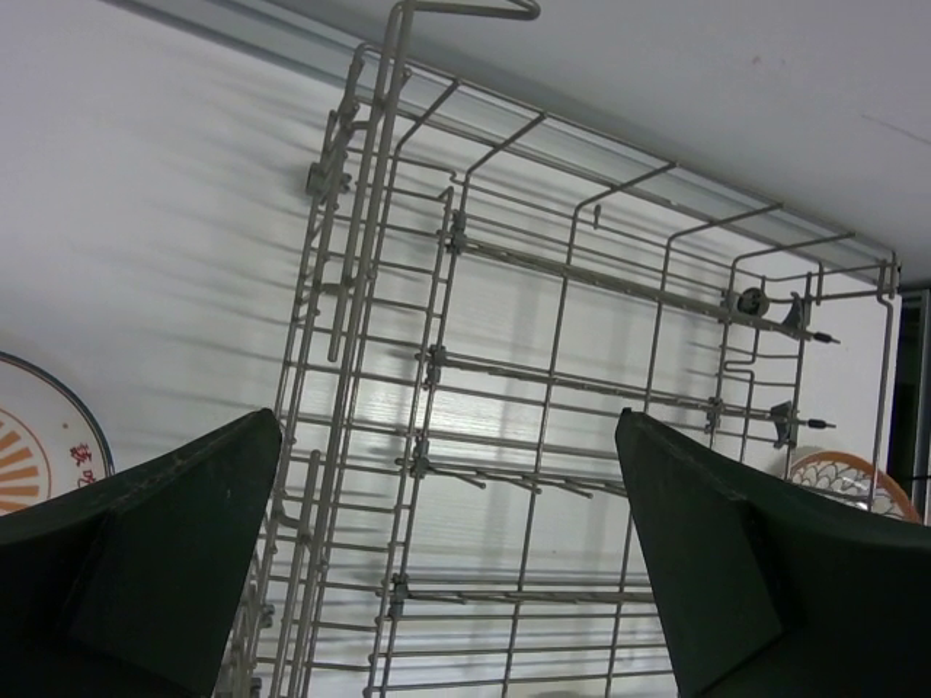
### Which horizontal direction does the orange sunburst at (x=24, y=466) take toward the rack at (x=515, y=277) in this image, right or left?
Right.

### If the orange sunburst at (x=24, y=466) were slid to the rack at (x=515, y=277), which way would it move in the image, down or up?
Up.

